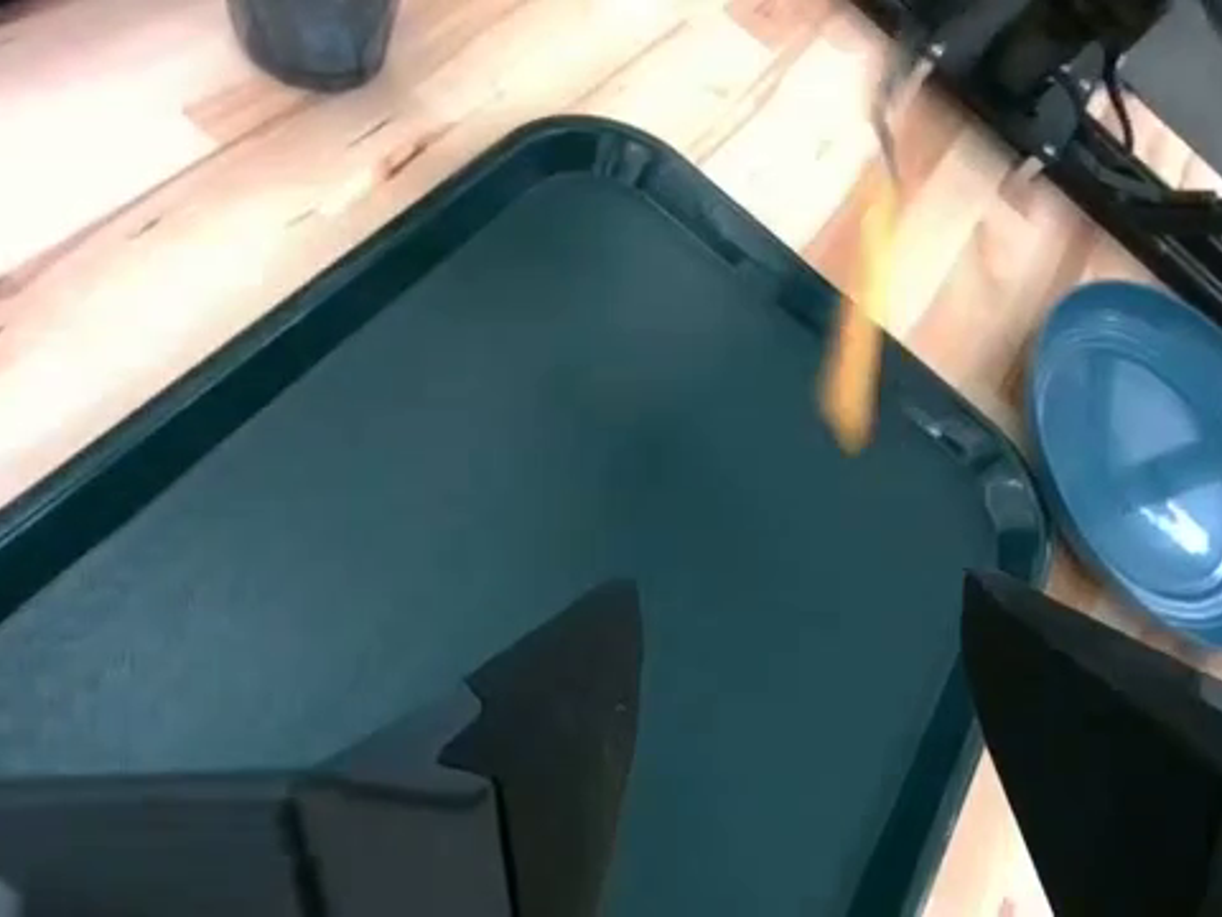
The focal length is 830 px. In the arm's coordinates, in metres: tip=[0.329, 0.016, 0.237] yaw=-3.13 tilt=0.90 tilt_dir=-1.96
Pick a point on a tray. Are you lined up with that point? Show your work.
Tray: pixel (505, 424)
Spot straight below the gripper: (470, 777)
Error right in the picture ≈ -0.004 m
Error up in the picture ≈ 0.147 m
Picture right, in the arm's axes = (cos(yaw), sin(yaw)) = (cos(-3.13), sin(-3.13)) = (-1.000, -0.012)
Picture up, in the arm's axes = (-sin(yaw), cos(yaw)) = (0.012, -1.000)
Move = error right · picture right + error up · picture up = -0.004 · (-1.000, -0.012) + 0.147 · (0.012, -1.000) = (0.006, -0.147) m
Target = tip + move = (0.329, 0.016) + (0.006, -0.147) = (0.335, -0.131) m
Length of the move = √(0.006² + (-0.147)²) = 0.147 m
Lined up (within 0.02 m)? 0.147 ≥ 0.02, so no
